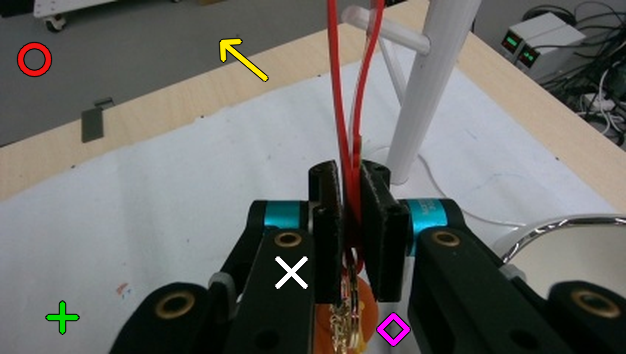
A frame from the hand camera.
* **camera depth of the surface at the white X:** 6 centimeters
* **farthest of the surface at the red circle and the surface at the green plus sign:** The surface at the red circle
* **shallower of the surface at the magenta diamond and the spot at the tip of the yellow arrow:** The surface at the magenta diamond
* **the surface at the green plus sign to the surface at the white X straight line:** 25 centimeters
